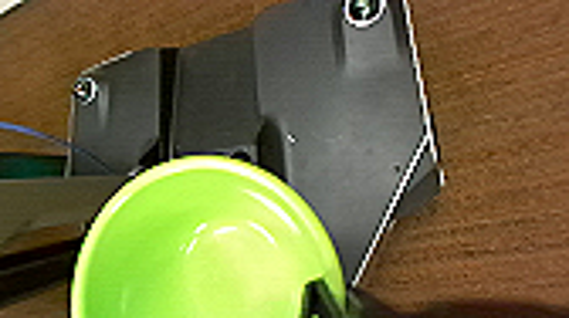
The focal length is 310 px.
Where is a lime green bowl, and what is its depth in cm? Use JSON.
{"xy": [204, 245], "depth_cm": 16.9}
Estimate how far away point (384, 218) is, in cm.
38.2
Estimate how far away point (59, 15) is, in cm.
89.6
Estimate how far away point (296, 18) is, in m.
0.469
